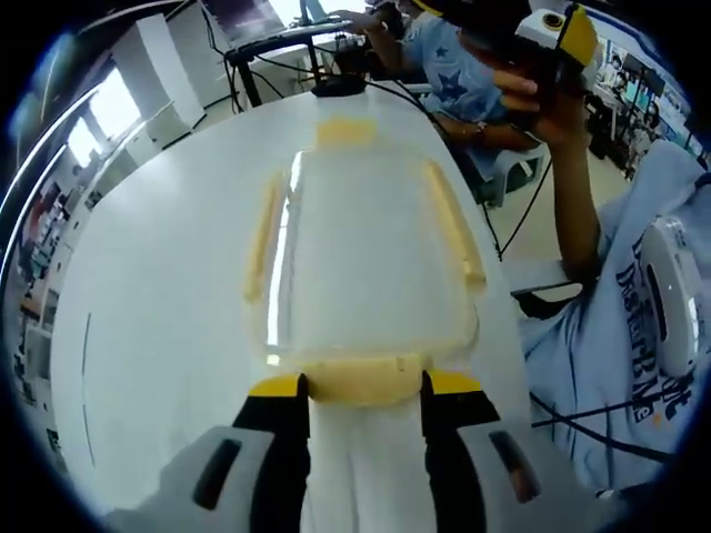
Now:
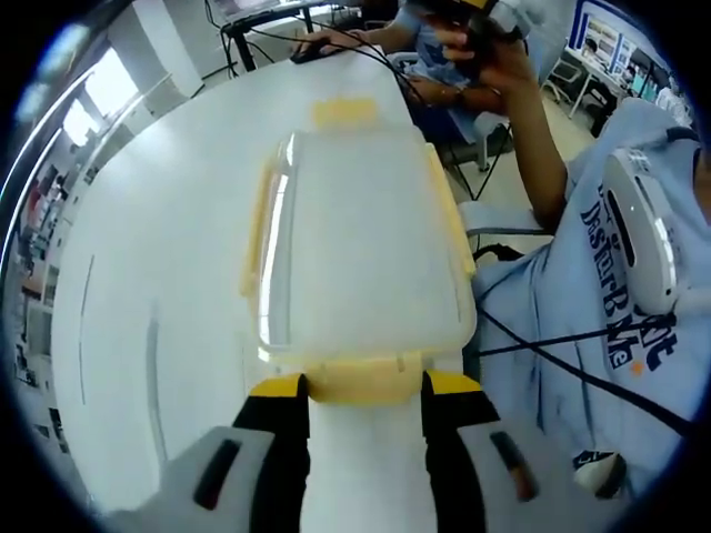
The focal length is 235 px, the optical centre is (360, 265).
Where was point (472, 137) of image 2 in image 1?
[490, 175]
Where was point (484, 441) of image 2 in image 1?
on the gripper
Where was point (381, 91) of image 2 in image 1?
[424, 145]
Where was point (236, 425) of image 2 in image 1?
on the gripper
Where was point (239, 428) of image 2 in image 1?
on the gripper
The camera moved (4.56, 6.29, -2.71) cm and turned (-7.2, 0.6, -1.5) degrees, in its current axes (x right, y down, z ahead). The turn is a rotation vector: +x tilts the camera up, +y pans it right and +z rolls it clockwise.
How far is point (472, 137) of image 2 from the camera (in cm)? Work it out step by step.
In image 1: (490, 175)
Lens distortion: too large to triangulate
Depth: about 57.5 cm
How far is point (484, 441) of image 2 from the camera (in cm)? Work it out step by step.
In image 1: it moves with the camera, so can't triangulate
Depth: about 4.8 cm
